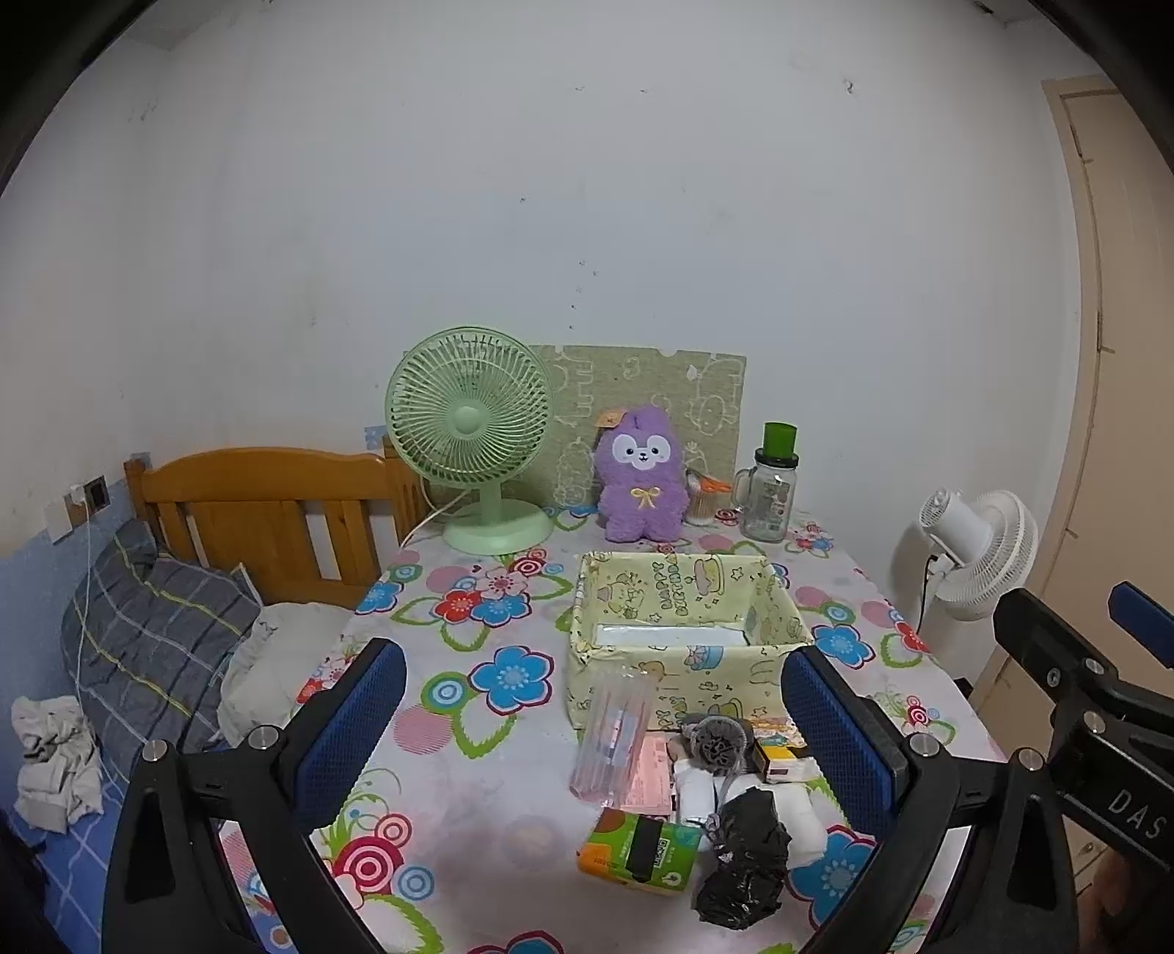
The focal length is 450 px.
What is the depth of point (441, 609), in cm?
52.8
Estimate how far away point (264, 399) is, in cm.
73.2
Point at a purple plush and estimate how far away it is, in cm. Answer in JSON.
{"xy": [637, 455], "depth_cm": 70.0}
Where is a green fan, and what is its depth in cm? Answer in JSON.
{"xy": [470, 392], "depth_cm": 52.8}
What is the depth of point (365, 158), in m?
0.555
